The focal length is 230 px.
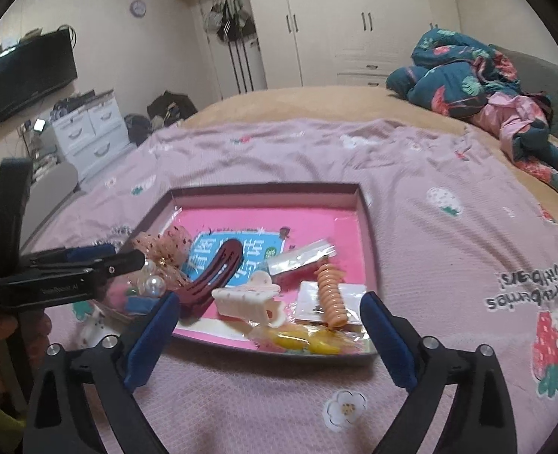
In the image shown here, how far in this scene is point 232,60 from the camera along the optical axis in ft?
8.331

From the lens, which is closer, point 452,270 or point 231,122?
point 452,270

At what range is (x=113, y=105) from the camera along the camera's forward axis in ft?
3.612

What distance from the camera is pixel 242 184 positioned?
1.089 ft

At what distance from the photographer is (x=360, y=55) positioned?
6.004ft

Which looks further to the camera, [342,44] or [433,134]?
[342,44]

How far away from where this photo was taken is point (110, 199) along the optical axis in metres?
0.425

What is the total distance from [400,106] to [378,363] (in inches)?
42.06

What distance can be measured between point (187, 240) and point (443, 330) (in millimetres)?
296

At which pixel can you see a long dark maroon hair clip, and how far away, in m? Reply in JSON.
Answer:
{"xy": [212, 277], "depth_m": 0.239}

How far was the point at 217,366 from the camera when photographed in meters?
0.169

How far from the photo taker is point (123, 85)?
1417 millimetres

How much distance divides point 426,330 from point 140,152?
83.6 centimetres

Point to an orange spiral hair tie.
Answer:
[330,295]

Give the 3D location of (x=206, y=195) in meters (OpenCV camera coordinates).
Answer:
(-0.114, -0.050, 0.350)

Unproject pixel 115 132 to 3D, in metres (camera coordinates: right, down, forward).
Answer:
(-1.099, -0.649, 1.175)

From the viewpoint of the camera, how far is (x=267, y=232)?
0.294m

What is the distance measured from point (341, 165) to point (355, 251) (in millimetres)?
196

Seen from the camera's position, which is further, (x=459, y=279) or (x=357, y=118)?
(x=357, y=118)
